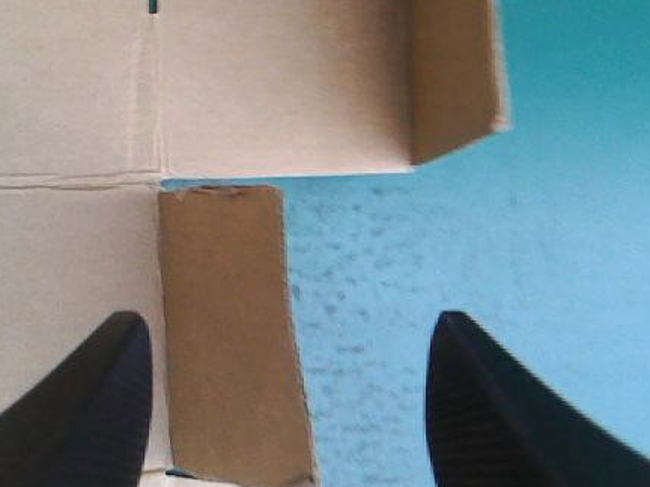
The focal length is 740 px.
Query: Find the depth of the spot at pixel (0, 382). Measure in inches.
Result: 9.5
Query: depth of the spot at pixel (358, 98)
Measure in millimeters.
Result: 296
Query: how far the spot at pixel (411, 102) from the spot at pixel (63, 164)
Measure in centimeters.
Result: 14.1
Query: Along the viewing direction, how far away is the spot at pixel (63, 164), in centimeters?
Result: 24.9
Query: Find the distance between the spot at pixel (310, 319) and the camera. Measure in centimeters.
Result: 28.8
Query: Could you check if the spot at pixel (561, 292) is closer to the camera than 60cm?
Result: Yes
